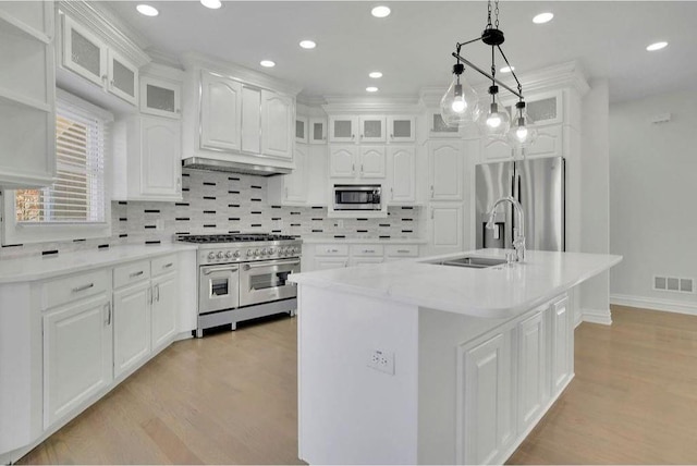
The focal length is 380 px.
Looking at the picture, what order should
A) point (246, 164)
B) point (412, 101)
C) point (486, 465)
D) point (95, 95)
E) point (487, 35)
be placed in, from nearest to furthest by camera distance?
1. point (486, 465)
2. point (487, 35)
3. point (95, 95)
4. point (246, 164)
5. point (412, 101)

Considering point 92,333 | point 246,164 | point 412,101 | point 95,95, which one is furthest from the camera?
point 412,101

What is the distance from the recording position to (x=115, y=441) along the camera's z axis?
196 cm

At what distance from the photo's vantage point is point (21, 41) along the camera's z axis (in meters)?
1.90

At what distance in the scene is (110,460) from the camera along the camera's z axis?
181 cm

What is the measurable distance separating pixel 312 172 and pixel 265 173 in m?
0.63

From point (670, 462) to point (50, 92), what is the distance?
3618 millimetres

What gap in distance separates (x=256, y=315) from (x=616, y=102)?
5.40 meters

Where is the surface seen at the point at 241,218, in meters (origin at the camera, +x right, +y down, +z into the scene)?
(-1.31, -0.18, 4.63)

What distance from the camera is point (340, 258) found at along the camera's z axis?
4.77 metres

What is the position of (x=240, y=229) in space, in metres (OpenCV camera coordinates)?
(-1.32, -0.05, 4.62)

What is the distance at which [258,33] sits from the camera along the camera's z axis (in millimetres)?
3213

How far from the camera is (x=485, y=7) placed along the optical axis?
110 inches

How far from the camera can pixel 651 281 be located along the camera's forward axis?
4.93 metres

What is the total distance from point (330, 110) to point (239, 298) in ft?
8.74

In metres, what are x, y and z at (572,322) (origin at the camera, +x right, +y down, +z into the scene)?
(1.49, 0.60, 2.53)

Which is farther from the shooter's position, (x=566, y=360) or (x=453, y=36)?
(x=453, y=36)

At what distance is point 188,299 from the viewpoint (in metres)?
3.56

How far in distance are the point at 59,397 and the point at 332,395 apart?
150cm

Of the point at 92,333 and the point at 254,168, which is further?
the point at 254,168

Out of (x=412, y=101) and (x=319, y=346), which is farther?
(x=412, y=101)

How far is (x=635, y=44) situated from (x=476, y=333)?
3493mm

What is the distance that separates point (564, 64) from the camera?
3.80m
